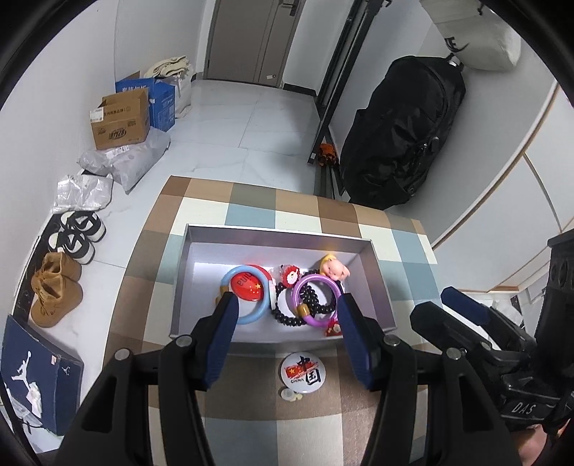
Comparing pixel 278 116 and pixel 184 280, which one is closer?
pixel 184 280

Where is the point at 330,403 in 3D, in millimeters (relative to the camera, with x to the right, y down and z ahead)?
(42, 151, 168)

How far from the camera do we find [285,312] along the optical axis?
21.5 cm

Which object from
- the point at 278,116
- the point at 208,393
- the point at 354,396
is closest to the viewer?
the point at 208,393

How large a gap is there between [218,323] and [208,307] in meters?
0.123

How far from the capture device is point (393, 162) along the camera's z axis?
17.25 inches

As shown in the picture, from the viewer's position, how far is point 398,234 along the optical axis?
0.330 m

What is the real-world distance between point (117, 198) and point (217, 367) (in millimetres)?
964

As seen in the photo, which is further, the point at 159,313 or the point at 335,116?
the point at 335,116

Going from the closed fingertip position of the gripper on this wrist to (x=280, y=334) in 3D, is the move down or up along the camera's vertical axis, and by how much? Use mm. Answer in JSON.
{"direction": "down", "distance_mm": 51}

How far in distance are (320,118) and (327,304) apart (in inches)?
68.98

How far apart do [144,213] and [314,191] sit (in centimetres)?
74.2

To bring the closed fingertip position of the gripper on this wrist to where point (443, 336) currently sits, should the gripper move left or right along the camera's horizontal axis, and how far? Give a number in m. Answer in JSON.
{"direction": "right", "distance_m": 0.082}

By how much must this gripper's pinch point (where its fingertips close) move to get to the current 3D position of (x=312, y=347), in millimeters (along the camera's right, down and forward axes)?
(22, 54, 45)

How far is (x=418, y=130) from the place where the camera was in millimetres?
352

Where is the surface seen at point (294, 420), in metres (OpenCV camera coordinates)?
(0.007, 0.159, 0.153)

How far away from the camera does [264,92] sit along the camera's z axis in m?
1.738

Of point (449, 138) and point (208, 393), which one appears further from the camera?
point (449, 138)

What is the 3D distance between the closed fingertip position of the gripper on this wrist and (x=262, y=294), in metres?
0.087

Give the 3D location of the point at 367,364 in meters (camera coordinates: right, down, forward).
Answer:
(0.029, 0.043, 0.067)

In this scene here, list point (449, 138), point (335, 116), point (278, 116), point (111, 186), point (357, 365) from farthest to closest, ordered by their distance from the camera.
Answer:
point (278, 116) → point (335, 116) → point (111, 186) → point (449, 138) → point (357, 365)

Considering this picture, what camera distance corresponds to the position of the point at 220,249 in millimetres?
207

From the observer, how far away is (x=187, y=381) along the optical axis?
2.16 inches

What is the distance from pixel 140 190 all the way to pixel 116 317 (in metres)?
0.811

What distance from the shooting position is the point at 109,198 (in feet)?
2.243

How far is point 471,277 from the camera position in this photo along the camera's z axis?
0.605 m

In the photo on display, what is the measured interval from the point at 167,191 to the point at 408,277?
0.359m
